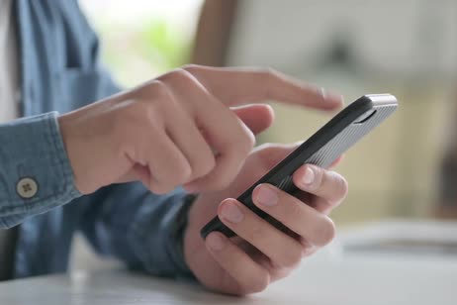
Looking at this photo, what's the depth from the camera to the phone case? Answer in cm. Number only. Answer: 68.8
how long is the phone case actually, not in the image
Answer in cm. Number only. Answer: 14.6
